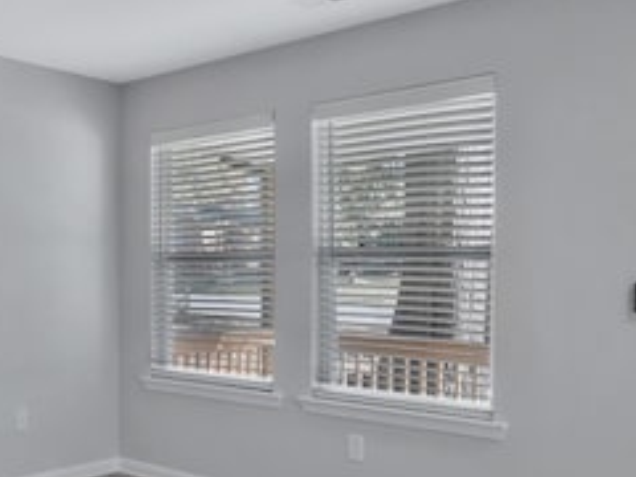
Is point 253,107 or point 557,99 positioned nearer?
point 557,99

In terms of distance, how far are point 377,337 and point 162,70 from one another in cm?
215

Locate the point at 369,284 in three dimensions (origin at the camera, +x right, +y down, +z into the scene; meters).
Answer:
(0.23, 0.24, 4.40)

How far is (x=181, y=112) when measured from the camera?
5.10 meters

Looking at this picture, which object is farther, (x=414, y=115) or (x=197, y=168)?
(x=197, y=168)

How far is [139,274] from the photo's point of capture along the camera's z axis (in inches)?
208

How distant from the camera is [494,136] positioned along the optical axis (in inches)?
160

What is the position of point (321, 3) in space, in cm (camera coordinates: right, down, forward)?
(-1, -111, 403)

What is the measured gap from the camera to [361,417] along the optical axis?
4.34m

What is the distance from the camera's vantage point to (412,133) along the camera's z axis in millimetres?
4294

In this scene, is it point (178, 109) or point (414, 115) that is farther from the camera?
point (178, 109)

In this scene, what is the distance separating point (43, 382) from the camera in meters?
4.79

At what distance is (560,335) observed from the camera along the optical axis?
3.88m

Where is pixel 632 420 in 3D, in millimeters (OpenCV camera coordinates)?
(1211, 742, 3707)

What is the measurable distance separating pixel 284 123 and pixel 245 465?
6.48 feet

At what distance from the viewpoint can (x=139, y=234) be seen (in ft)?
17.4

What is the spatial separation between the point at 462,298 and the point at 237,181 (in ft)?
5.01

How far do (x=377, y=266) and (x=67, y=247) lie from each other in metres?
1.96

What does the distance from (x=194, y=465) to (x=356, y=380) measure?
123cm

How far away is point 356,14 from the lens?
424cm

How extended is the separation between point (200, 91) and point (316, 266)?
136cm
